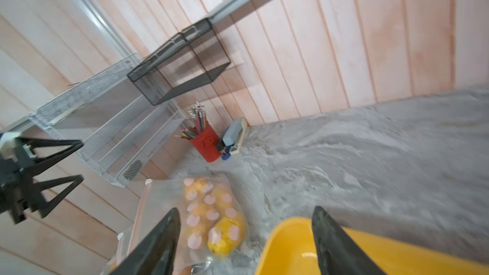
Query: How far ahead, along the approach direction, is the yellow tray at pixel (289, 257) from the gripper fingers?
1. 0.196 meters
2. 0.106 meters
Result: 2.
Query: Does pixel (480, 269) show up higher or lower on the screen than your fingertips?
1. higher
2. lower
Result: 2.
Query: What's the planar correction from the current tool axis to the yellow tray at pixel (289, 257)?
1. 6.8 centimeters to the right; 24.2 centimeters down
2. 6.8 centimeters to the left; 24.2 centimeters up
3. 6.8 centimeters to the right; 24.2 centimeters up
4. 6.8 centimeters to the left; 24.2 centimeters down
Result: 1.
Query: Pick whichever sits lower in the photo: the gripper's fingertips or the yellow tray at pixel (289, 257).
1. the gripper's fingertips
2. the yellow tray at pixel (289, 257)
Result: 2.
